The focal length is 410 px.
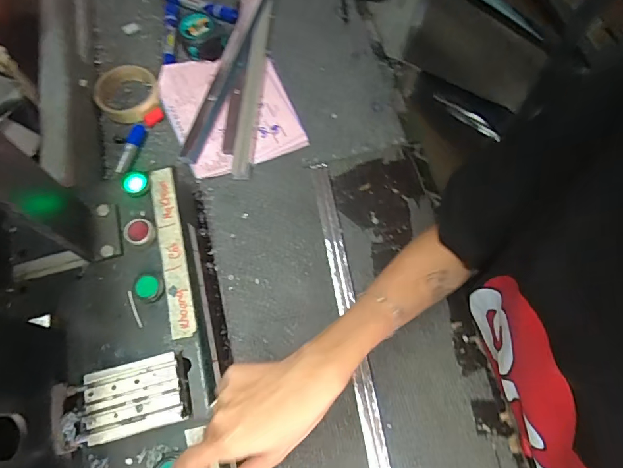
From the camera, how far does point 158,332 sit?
1.316 feet

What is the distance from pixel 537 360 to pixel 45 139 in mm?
553

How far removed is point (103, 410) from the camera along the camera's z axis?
35.2 cm

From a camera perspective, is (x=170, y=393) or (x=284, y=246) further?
(x=284, y=246)

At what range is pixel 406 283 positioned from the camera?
0.37 meters

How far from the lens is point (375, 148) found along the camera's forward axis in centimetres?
57.0

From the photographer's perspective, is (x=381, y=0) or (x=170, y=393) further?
(x=381, y=0)

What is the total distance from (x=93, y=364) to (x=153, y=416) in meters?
0.09

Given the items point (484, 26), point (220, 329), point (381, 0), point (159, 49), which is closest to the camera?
point (220, 329)

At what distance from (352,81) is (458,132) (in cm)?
99.7

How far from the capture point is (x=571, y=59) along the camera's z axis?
0.81 m

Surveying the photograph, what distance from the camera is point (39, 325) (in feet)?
1.30

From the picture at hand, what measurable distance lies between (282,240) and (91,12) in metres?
0.46

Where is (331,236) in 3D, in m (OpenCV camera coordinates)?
(0.025, 0.003, 0.512)

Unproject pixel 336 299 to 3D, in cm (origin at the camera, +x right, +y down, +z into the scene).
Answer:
(2.9, 7.7, 48.6)

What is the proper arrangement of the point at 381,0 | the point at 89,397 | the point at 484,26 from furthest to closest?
1. the point at 381,0
2. the point at 484,26
3. the point at 89,397

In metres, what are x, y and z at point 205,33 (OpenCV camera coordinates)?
(-0.153, -0.287, 0.592)

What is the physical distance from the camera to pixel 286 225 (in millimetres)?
524

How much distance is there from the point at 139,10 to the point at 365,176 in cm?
44.6

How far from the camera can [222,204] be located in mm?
542

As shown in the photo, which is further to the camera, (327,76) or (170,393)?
(327,76)

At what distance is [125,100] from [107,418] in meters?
0.44

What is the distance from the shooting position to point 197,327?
0.40m
